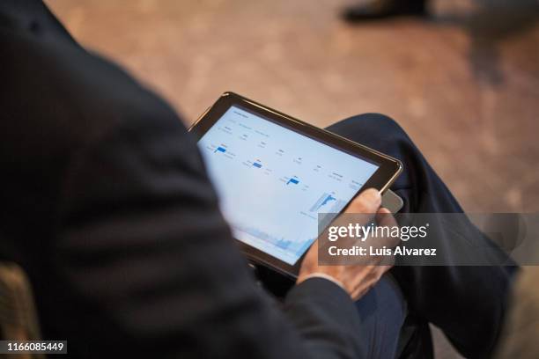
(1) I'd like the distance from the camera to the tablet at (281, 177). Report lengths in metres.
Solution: 1.25 m
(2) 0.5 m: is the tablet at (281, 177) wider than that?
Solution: no
